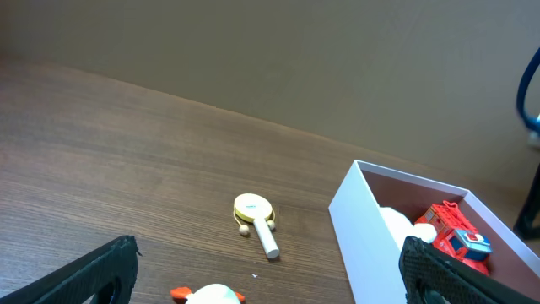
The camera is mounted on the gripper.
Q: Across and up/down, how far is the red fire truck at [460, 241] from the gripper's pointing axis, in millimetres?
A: Shift 235 millimetres right and 175 millimetres down.
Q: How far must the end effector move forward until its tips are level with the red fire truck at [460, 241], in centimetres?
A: 18.2 centimetres forward.
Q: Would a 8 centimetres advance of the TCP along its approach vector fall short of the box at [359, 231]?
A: Yes.
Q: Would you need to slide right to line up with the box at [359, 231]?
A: Yes.
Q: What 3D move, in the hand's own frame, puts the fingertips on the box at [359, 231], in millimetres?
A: Move 102 millimetres right, 148 millimetres down and 172 millimetres forward.
